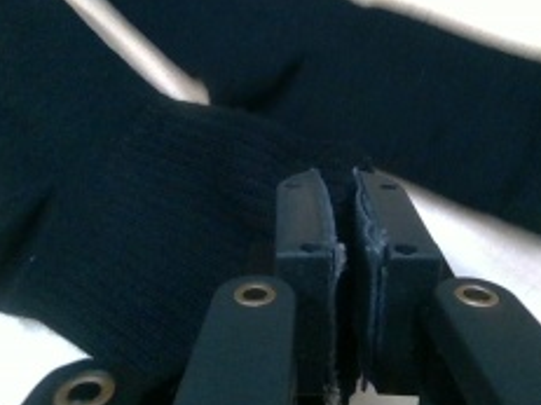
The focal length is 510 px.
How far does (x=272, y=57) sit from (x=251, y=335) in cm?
16.3

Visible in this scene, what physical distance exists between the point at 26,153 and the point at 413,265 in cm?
15.2

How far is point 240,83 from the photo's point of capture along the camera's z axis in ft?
0.670

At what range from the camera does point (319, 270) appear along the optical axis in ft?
0.252

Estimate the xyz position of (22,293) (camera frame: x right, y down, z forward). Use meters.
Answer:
(-0.075, 0.028, 0.156)

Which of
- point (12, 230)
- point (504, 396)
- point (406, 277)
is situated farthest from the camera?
point (12, 230)

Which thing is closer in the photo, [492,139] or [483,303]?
[483,303]

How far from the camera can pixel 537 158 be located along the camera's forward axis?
0.174 m

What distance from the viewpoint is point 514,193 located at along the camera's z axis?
0.170m

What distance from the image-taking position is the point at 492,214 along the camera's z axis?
168 mm

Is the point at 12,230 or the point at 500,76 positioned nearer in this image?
the point at 12,230

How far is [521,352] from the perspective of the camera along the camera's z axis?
0.059 metres

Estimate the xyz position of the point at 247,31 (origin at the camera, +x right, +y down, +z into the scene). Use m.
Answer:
(-0.010, -0.073, 0.217)

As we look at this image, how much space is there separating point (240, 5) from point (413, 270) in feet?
0.596

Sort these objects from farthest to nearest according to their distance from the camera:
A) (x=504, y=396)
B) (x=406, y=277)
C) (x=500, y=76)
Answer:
(x=500, y=76)
(x=406, y=277)
(x=504, y=396)

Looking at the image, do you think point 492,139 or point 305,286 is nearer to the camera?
point 305,286

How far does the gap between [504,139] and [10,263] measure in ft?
0.564

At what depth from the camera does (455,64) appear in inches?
7.76

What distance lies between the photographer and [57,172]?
17.4 centimetres

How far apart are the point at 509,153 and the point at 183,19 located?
0.480ft

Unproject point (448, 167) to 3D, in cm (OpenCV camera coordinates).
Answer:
(6.3, -1.2, 17.7)

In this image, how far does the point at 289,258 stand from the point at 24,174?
0.135 meters

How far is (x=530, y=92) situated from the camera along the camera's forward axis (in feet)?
0.613
